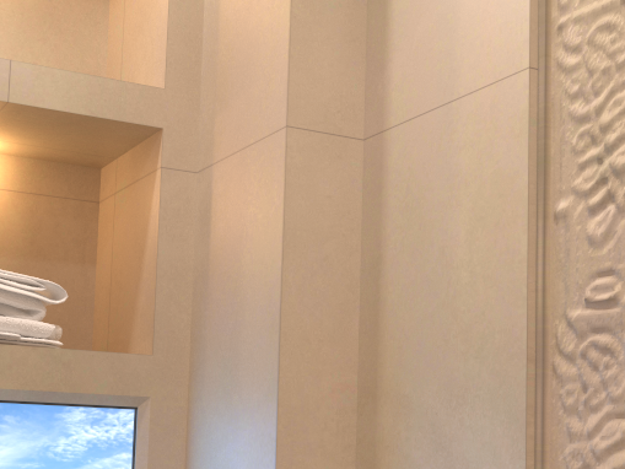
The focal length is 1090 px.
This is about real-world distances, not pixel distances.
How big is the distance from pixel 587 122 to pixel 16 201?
1331 mm

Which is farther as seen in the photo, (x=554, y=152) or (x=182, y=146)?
(x=182, y=146)

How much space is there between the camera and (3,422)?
1.91 m

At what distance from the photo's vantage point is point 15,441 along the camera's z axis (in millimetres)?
1910

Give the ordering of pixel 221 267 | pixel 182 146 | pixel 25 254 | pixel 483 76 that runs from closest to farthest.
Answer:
pixel 483 76
pixel 221 267
pixel 182 146
pixel 25 254

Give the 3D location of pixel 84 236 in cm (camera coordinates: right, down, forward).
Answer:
(-51, 0, 241)

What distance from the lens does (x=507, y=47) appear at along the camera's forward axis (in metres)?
1.59

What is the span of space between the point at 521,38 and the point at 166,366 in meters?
0.91

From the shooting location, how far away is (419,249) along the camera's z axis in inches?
67.6

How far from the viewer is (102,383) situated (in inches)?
78.3

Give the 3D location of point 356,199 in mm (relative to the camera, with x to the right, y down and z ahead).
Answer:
(74, -59, 1882)

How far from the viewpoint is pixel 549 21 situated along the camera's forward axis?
5.10 feet

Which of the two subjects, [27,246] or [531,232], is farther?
[27,246]

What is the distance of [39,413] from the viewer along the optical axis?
1.94 metres

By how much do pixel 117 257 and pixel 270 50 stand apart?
0.62 m

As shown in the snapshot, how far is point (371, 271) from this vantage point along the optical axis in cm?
183

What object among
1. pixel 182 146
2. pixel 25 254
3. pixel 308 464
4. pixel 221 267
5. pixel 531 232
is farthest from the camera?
pixel 25 254

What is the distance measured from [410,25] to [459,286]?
467 mm

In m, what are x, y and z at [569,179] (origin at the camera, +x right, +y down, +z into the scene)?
(0.34, -0.07, 1.48)

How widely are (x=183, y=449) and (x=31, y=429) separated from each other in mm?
296

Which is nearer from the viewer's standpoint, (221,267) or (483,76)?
(483,76)

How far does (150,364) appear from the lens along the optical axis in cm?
204

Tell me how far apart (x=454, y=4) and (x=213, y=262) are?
25.6 inches
